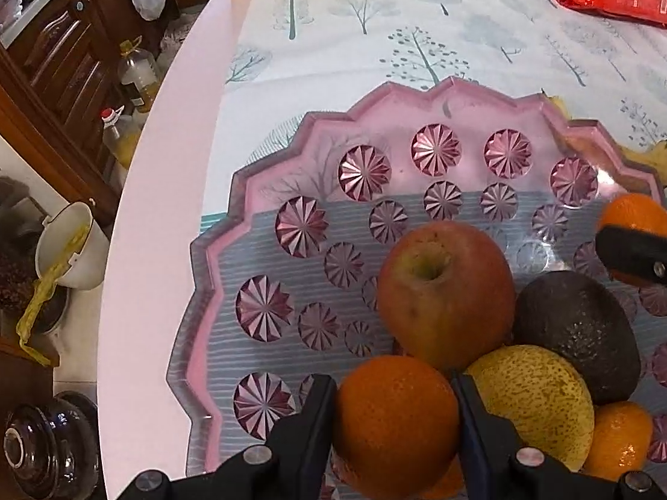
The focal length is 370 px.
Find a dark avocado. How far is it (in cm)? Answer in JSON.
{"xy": [565, 312], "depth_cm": 15.6}
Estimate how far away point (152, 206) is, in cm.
22.0
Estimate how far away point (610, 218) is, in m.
0.144
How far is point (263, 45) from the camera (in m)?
0.281
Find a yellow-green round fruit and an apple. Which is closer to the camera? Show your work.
Yellow-green round fruit: at (525, 384), depth: about 12.8 cm
Apple: at (444, 285), depth: about 15.0 cm
Depths: 12.8 < 15.0
Closer: yellow-green round fruit
